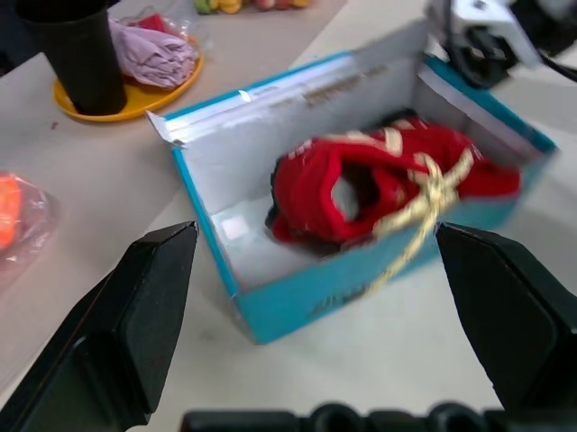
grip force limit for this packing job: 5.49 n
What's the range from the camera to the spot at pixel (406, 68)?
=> 11.3 inches
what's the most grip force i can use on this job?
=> you can use up to 5.49 n.
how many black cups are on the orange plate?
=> there's just one black cup on it.
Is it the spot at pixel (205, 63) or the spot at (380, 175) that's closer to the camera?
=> the spot at (380, 175)
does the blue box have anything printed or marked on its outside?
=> yes, there's some dark, blurry marking on its blue side.
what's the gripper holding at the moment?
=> nothing, its black fingers are open and empty.
